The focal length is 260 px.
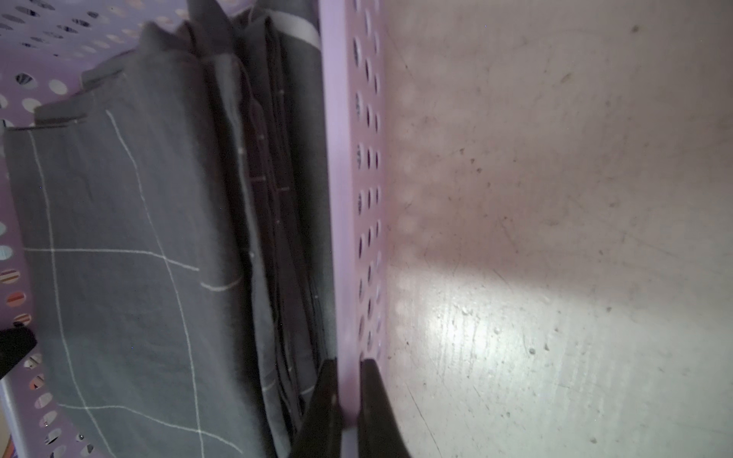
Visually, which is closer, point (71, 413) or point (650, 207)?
point (650, 207)

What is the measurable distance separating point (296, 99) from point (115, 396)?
19.7cm

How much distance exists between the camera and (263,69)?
97 mm

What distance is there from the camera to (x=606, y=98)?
0.100 metres

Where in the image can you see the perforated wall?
[339,158]

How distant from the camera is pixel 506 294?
125 millimetres

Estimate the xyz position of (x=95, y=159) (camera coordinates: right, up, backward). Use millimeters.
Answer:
(-129, 32, -126)

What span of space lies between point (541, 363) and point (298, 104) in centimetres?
16.0

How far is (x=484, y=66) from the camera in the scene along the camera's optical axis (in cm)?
11.2

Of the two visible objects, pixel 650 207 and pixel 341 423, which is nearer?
pixel 341 423

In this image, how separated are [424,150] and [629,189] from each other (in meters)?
0.081

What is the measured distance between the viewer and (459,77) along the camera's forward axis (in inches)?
4.56

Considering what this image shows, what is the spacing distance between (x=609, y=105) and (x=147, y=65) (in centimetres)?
16.7

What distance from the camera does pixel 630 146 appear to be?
9.9 centimetres

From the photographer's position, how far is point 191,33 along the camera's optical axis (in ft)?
0.301

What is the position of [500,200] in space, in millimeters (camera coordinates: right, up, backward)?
(67, 12, -119)

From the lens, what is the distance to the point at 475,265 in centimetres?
12.8

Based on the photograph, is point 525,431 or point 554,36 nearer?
point 554,36
